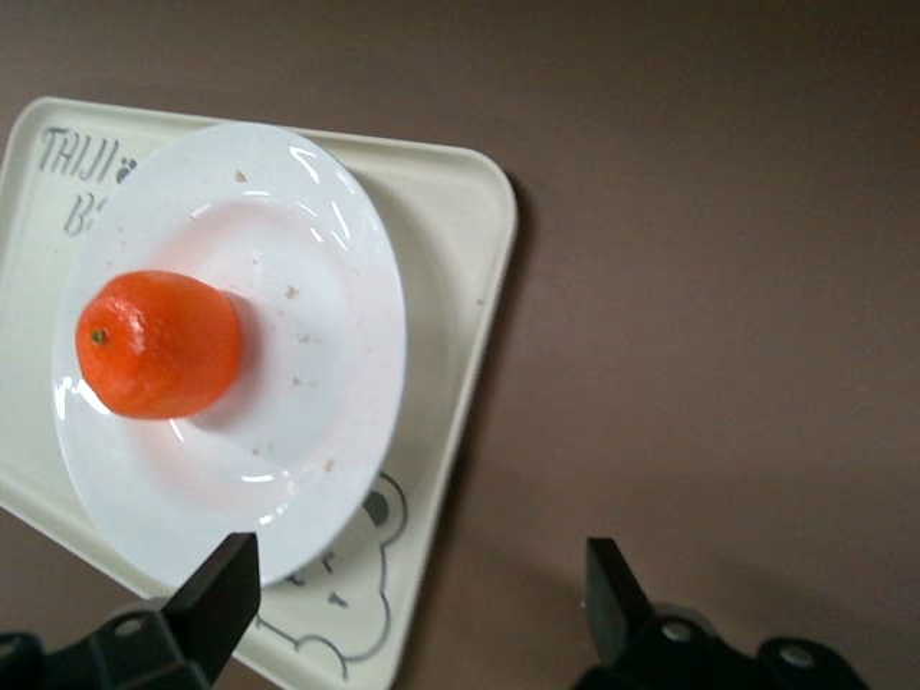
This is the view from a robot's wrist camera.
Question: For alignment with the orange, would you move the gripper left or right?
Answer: Left.

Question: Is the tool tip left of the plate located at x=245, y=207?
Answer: No.

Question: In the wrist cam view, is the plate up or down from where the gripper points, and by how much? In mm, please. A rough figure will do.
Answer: 118mm up.

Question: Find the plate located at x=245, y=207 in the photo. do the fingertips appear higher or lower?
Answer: Lower.

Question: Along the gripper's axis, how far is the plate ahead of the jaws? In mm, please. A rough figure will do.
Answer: ~146mm.

